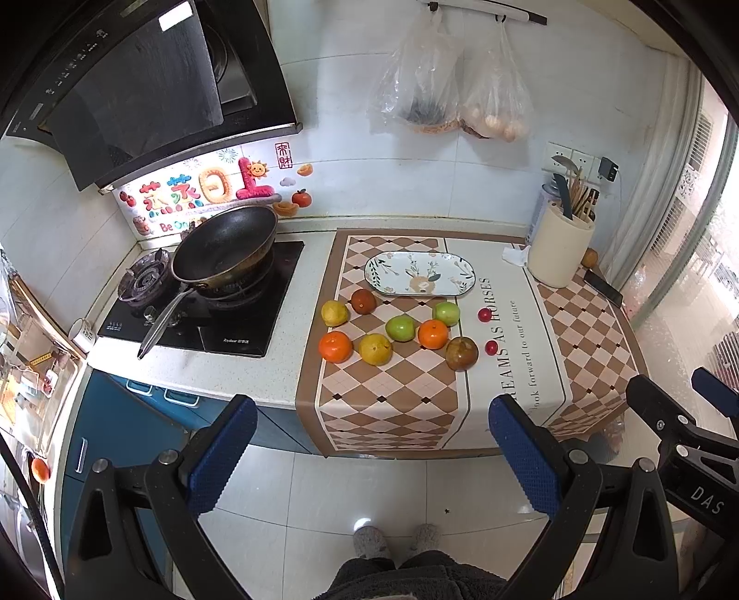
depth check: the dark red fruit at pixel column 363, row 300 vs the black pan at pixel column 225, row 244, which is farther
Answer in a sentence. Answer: Between the dark red fruit at pixel column 363, row 300 and the black pan at pixel column 225, row 244, the one lying at greater depth is the black pan.
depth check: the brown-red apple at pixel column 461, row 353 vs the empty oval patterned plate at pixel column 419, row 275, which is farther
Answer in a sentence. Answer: Between the brown-red apple at pixel column 461, row 353 and the empty oval patterned plate at pixel column 419, row 275, the one lying at greater depth is the empty oval patterned plate.
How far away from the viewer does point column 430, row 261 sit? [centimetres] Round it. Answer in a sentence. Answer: The z-distance from the camera to point column 430, row 261 is 74 centimetres.
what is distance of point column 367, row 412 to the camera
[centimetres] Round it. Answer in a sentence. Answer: The camera sees point column 367, row 412 at a depth of 51 centimetres.
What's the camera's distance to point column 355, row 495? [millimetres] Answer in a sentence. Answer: The range from the camera to point column 355, row 495 is 1038 millimetres.
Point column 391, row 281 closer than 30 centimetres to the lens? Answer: No.
